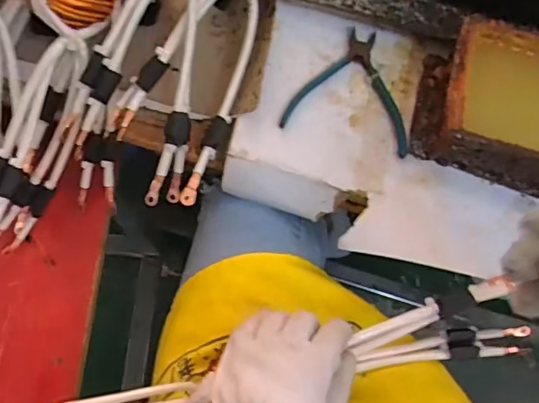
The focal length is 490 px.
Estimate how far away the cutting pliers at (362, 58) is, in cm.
50.6
